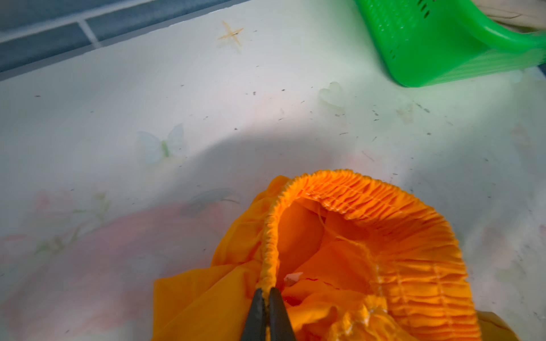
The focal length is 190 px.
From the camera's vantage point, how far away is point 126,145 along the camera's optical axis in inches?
6.85

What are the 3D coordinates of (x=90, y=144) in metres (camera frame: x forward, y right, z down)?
(0.168, -0.155, -0.034)

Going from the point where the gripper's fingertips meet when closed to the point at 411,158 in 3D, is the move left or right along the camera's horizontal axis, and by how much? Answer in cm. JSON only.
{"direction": "right", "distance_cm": 18.1}

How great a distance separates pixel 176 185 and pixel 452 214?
313 mm

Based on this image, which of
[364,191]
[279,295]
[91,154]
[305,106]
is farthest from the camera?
[305,106]

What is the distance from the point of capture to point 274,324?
0.07 m

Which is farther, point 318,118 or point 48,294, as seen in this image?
point 318,118

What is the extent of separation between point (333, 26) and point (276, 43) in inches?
3.53

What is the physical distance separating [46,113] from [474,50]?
399mm

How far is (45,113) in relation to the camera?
0.548 ft

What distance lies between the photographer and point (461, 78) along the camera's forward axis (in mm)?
267

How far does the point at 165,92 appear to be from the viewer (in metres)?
0.19

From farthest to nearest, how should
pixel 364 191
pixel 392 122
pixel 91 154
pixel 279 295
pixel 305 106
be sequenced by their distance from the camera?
pixel 392 122
pixel 305 106
pixel 91 154
pixel 364 191
pixel 279 295

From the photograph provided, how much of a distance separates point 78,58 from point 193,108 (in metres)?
0.11

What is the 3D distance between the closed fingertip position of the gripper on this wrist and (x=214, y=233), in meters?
0.09

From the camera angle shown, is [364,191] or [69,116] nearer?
[364,191]

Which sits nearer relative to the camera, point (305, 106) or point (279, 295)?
point (279, 295)

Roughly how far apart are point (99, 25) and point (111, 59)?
3.8cm

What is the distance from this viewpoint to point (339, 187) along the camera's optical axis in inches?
5.63

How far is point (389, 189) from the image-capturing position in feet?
0.44

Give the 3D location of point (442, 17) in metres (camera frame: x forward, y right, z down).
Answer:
(0.183, 0.169, -0.150)

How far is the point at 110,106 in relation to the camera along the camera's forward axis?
0.18 m

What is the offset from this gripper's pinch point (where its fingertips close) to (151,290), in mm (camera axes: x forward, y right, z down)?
(59, -91, 27)

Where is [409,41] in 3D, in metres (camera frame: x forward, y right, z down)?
(0.223, 0.167, -0.157)

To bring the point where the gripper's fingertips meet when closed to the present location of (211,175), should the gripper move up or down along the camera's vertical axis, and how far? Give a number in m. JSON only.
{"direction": "up", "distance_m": 0.059}

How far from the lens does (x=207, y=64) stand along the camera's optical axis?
208mm
